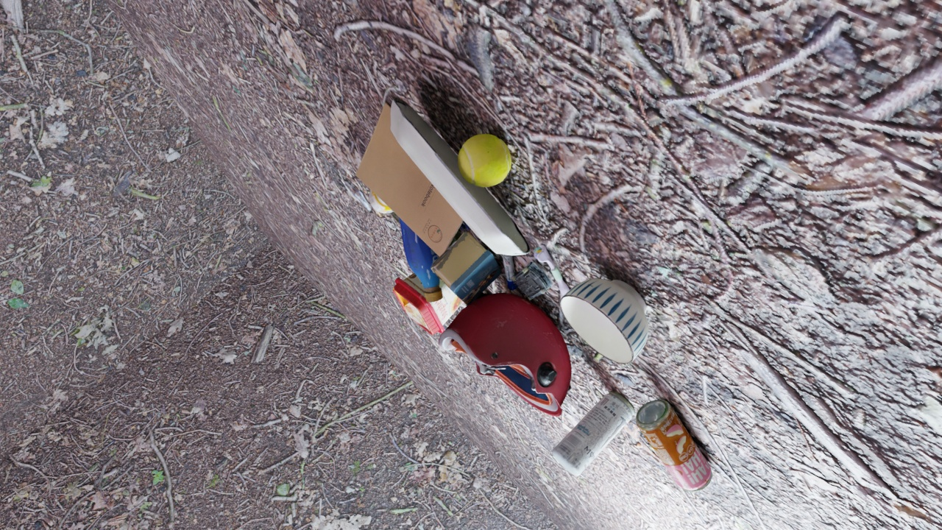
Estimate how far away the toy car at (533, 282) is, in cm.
102.5
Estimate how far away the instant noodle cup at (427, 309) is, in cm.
134.1
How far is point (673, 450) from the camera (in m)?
0.980
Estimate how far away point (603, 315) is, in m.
0.815
